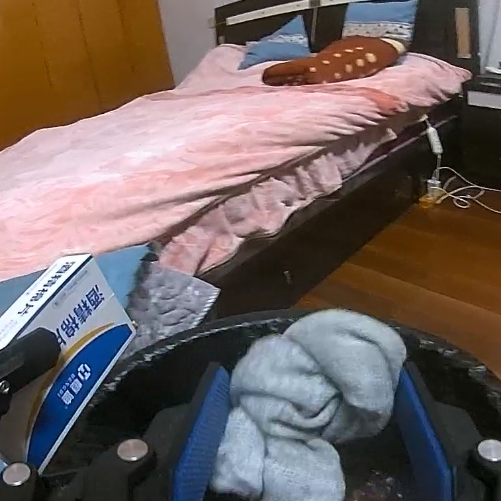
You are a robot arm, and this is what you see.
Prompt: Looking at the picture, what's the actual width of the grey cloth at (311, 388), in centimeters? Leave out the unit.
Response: 3.9

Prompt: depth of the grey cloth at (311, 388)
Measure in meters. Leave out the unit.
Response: 0.111

